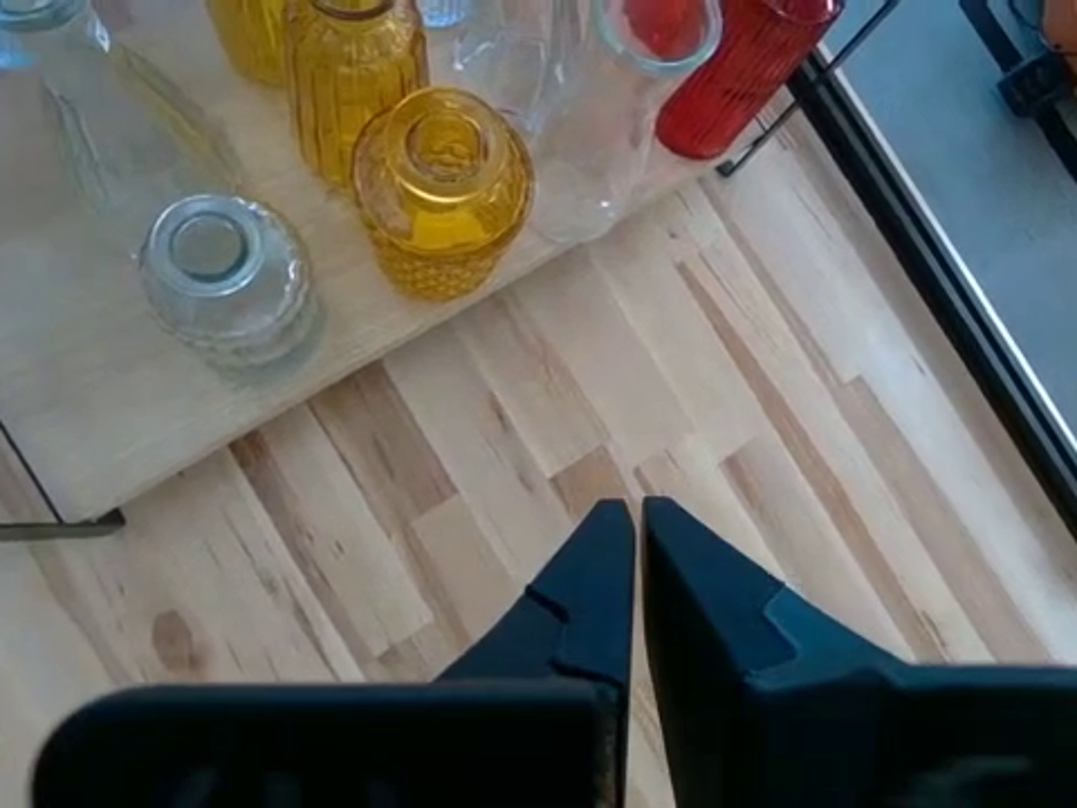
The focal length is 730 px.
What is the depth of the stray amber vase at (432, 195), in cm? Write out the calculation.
Actual span: about 6.9 cm
Edge pixels: (365, 218), (531, 163)
Apparent span = sqrt((531 - 365)^2 + (218 - 163)^2) = 175 px
Depth = focal length * actual span / apparent span = 730 * 6.9 / 175 = 28.8 cm
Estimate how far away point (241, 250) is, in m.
0.255
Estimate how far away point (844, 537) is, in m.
0.435
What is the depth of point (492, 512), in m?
0.393
